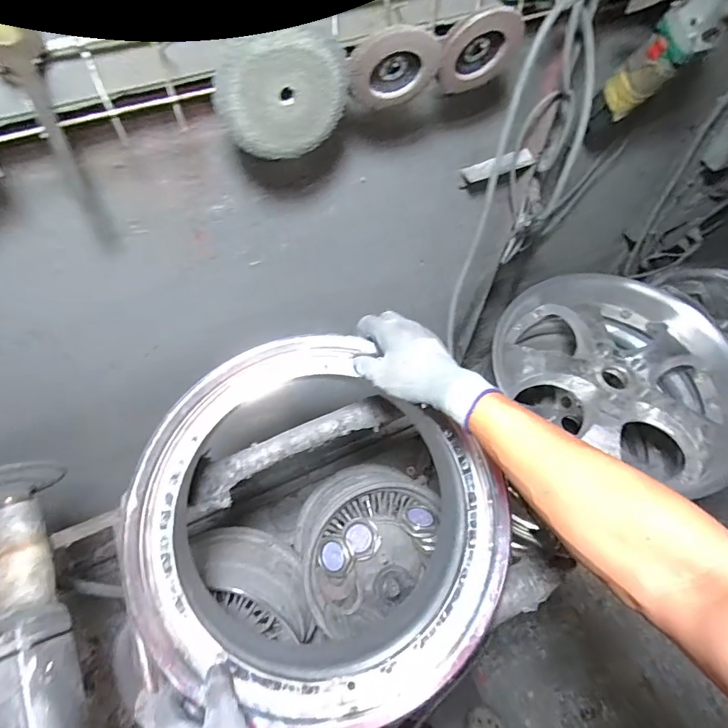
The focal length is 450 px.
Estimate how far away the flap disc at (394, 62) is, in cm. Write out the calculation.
Edges: (348, 67), (438, 67)
Real size ≈ 9.3 cm
Size in the image = 438 - 348 = 90 px
Depth = focal length * real size / size in the image = 450 * 9.3 / 90 = 46.5 cm
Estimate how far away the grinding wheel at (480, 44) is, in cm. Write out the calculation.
Edges: (436, 76), (525, 23)
Real size ≈ 11.3 cm
Size in the image = sqrt((525 - 436)^2 + (76 - 23)^2) = 104 px
Depth = focal length * real size / size in the image = 450 * 11.3 / 104 = 48.9 cm
